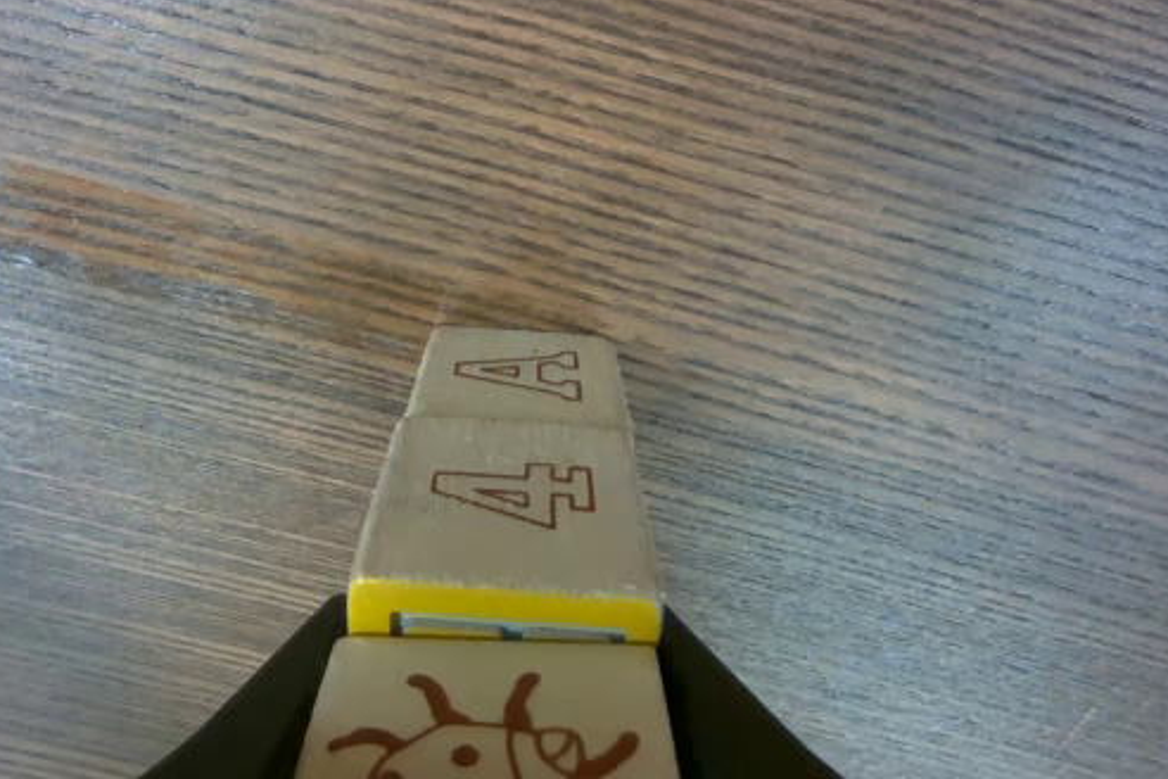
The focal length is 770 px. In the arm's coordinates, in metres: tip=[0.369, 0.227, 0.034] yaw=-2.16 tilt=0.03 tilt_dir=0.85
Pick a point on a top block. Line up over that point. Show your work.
Top block: pixel (528, 376)
Where the gripper would land: (503, 444)
Offset right in the picture ≈ 0.004 m
Offset up in the picture ≈ 0.022 m
Picture right, in the arm's axes = (cos(yaw), sin(yaw)) = (cos(-2.16), sin(-2.16)) = (-0.556, -0.831)
Picture up, in the arm's axes = (-sin(yaw), cos(yaw)) = (0.831, -0.556)
Move = offset right × picture right + offset up × picture up = 0.004 × (-0.556, -0.831) + 0.022 × (0.831, -0.556) = (0.016, -0.016) m
Goal = tip + move = (0.369, 0.227) + (0.016, -0.016) = (0.385, 0.211) m
Length of the move = √(0.016² + (-0.016)²) = 0.023 m
Lined up before the move (within 0.02 m)? 0.023 ≥ 0.02, so no
